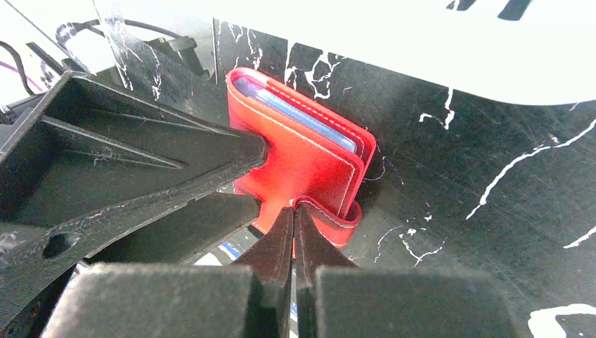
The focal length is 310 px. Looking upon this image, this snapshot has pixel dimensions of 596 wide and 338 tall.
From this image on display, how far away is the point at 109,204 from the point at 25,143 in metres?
0.031

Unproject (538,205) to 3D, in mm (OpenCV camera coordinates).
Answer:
(78, 11, 97)

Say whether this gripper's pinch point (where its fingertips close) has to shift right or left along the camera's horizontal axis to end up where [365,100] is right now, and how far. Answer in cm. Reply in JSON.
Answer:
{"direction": "right", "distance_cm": 2.7}

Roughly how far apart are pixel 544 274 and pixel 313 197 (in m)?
0.094

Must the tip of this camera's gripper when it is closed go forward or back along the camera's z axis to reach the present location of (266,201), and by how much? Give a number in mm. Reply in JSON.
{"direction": "forward", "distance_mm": 30}

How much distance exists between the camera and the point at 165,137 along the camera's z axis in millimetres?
122

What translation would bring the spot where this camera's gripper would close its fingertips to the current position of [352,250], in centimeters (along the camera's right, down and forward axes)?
(3.3, 2.6, 2.9)

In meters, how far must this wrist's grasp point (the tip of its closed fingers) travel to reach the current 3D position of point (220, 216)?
0.049

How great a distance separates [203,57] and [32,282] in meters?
0.124

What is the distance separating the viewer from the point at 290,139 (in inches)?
5.20

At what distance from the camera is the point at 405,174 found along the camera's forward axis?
12.4 cm

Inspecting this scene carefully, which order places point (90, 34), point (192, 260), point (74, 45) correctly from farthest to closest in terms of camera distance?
1. point (74, 45)
2. point (90, 34)
3. point (192, 260)

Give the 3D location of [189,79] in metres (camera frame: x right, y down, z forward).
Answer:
(-0.067, -0.057, 0.185)

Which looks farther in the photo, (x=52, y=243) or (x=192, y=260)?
(x=192, y=260)

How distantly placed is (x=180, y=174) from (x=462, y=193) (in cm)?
10.5

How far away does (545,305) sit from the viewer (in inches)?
4.58

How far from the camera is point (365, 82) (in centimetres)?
11.2

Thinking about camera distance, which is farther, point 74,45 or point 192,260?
point 74,45

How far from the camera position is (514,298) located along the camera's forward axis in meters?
0.124

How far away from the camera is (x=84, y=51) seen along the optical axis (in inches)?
10.54

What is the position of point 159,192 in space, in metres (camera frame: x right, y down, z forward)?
(-0.049, 0.007, 0.107)

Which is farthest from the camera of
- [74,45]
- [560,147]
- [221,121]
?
[74,45]

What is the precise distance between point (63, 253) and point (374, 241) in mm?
132

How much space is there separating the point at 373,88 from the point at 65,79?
0.370 feet

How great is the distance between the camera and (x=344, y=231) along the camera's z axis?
148mm

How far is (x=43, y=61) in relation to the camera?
351mm
